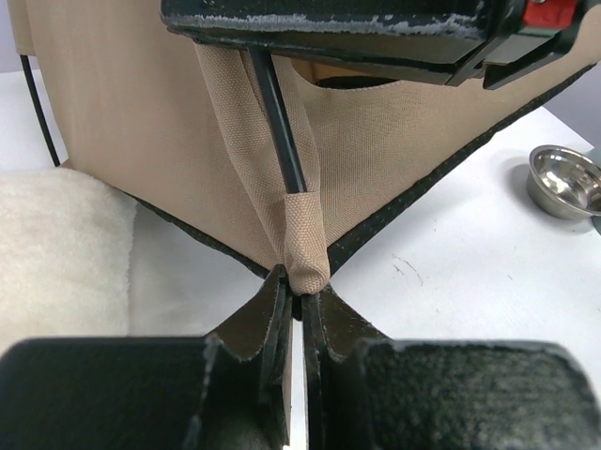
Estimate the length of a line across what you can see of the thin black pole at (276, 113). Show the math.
Actual size ~ 4.2 cm
Edges: (259, 49), (297, 193)
Size in the image = sqrt((297 - 259)**2 + (193 - 49)**2) = 149 px
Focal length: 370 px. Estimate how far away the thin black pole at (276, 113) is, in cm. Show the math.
Depth = focal length * actual size / size in the image = 370 * 4.2 / 149 = 10.4 cm
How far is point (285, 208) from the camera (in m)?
0.117
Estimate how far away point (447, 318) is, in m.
0.386
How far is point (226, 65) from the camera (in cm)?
10.5
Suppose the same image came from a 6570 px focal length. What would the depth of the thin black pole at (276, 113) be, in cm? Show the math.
Depth = focal length * actual size / size in the image = 6570 * 4.2 / 149 = 185.2 cm
